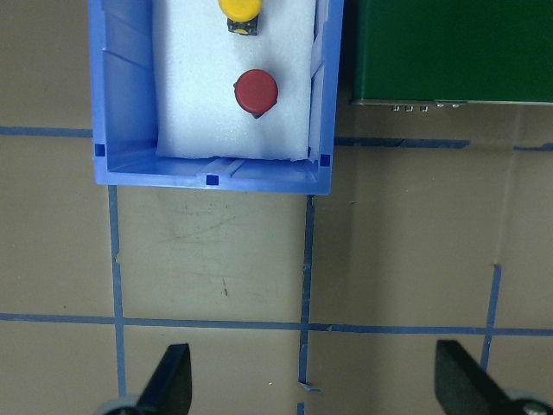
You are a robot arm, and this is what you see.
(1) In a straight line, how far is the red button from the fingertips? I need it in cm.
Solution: It's 25.2 centimeters.
